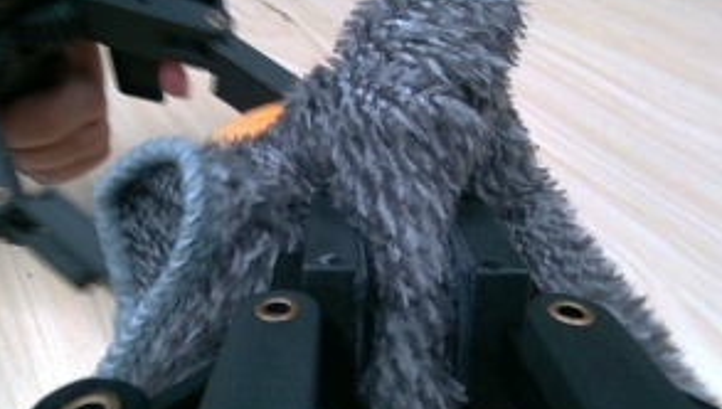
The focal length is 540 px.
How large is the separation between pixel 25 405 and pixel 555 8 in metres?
0.402

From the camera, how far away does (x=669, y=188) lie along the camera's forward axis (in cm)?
27.2

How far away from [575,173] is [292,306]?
24.7 centimetres

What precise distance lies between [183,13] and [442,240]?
0.126m

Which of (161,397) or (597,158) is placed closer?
(161,397)

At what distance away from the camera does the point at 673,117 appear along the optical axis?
1.006 ft

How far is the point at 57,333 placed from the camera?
0.238 metres

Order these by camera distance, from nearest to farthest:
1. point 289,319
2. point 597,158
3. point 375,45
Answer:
1. point 289,319
2. point 375,45
3. point 597,158

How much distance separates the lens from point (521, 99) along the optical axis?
326 mm

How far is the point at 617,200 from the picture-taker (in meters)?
0.269

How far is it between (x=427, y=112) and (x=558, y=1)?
0.372 m

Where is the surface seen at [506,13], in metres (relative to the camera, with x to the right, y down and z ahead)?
(0.025, -0.032, 0.090)

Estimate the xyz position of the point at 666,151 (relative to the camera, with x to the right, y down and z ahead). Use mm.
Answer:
(162, -28, 289)

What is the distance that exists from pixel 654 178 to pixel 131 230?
26.3 cm

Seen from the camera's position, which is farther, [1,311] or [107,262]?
[1,311]

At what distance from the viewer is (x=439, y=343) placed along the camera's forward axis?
0.079m

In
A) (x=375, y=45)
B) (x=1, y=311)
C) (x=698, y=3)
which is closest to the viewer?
(x=375, y=45)

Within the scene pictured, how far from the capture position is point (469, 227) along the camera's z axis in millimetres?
83

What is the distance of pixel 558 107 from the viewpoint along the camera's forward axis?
0.319 metres

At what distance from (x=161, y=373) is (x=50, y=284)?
8.17 inches

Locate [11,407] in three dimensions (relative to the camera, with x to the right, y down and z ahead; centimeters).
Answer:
(-14.4, 8.4, 21.6)

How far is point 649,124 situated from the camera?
0.304m
